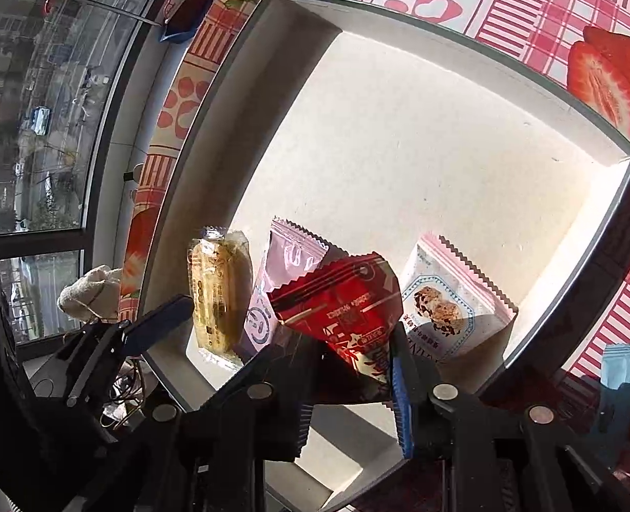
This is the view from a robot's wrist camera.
### So is the red packet @ (342, 305) further from the camera than 2.1 inches, would you say? Answer in JSON.
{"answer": true}

### Using depth, how far is the red packet @ (342, 305) from point (368, 141) in inches? Answer in JSON.
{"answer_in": 3.8}

### Which is nearer to us in this shot, point (506, 231) or point (184, 221)? Answer in JSON.
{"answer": "point (506, 231)"}

